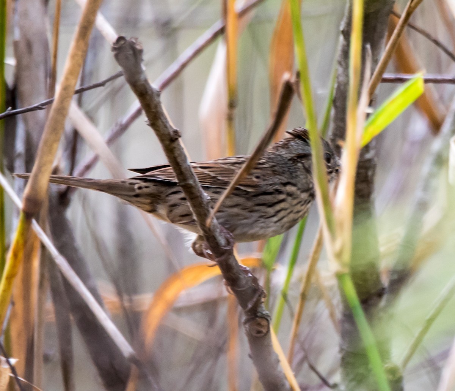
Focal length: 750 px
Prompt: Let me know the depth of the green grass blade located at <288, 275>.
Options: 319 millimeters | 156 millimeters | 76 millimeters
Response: 319 millimeters

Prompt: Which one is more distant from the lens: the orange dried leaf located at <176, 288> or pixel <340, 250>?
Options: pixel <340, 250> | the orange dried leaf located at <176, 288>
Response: the orange dried leaf located at <176, 288>

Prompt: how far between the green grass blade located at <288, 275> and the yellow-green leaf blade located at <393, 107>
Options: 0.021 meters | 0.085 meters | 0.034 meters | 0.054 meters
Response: 0.085 meters

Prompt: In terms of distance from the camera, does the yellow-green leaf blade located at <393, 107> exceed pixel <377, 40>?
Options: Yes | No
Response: No

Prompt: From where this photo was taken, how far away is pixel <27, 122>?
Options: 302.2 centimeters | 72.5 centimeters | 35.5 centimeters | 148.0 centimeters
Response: 35.5 centimeters

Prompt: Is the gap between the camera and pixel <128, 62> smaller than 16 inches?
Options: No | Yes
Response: Yes

